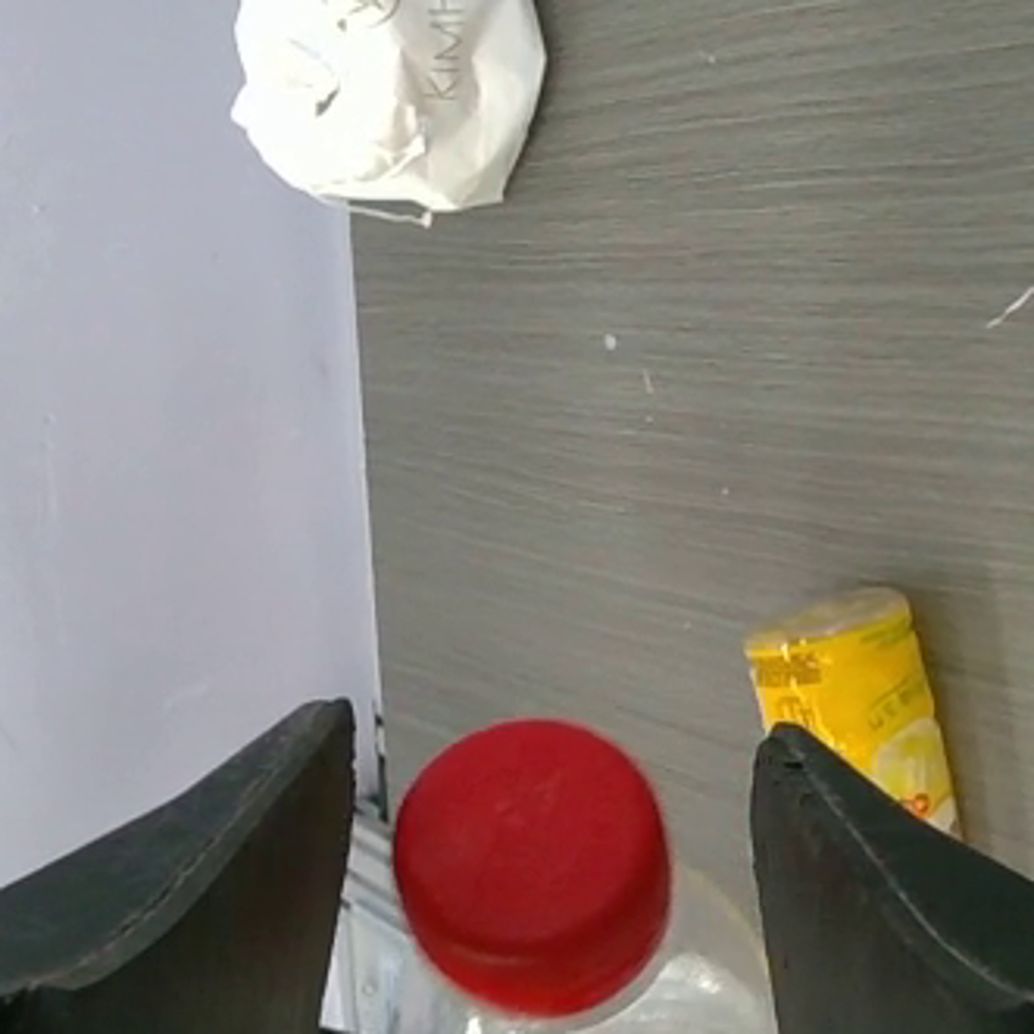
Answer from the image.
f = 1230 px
**compared to the red cap at (526,841), is the white wad closer to or farther from the camera?**
Farther.

**Can you confirm whether the red cap at (526,841) is wider than 0.02 meters?**
Yes.

**To get to the white wad, what vertical direction in the photo does the red cap at (526,841) need to move in?**
Up.

**To reach the yellow bottle, which vertical direction in the picture must the white wad travel?**
Down.

**Is the red cap at (526,841) supposed to come closer to the camera or go farther from the camera to get to the yellow bottle?**
Farther.

